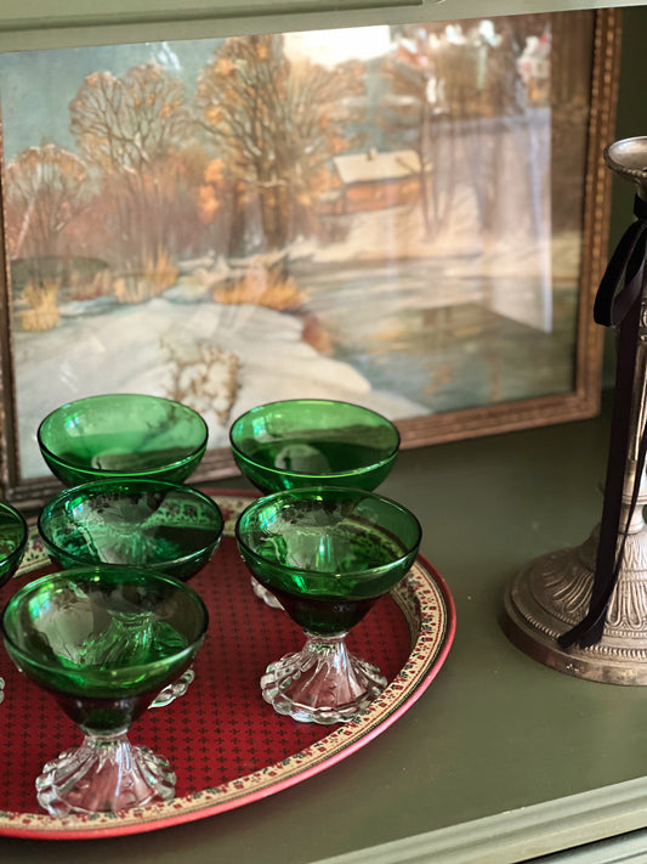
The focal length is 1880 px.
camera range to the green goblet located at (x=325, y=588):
857 mm
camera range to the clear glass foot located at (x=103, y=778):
824 mm
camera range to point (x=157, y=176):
985 mm
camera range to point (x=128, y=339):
1013 mm
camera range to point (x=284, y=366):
1053 mm
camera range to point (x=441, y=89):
1030 mm
